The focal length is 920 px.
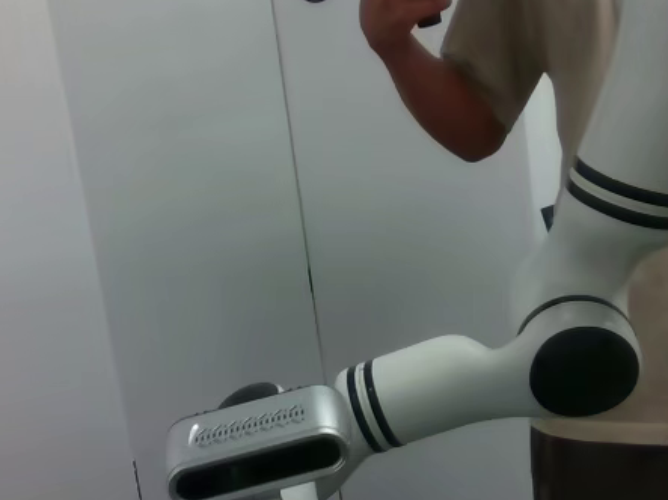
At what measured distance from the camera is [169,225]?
1421mm

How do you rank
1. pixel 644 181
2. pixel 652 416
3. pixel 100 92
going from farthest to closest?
pixel 100 92 > pixel 652 416 > pixel 644 181

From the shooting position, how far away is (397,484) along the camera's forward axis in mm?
1531

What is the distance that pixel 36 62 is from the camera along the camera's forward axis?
793 millimetres

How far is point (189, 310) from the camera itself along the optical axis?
56.80 inches

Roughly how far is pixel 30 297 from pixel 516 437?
1017 millimetres

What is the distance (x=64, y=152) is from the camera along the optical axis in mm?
808

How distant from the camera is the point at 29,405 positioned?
0.813m

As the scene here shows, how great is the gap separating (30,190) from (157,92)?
24.44 inches

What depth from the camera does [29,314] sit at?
2.647 feet

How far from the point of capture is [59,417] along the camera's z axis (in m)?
0.825

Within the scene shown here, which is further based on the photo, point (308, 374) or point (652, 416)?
point (308, 374)

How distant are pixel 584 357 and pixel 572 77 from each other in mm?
423

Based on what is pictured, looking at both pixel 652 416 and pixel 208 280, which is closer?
pixel 652 416

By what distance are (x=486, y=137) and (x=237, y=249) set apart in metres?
0.564

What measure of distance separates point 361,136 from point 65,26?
1.604 ft

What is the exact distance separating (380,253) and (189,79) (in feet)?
1.389

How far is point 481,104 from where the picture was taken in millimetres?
990

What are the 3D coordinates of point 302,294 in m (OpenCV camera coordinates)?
(-0.051, 0.073, 1.498)

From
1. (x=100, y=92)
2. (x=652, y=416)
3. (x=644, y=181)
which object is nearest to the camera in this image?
(x=644, y=181)

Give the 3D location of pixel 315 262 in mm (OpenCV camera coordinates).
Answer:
(-29, 21, 1500)

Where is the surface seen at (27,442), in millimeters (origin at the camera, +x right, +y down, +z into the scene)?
(-276, 174, 814)
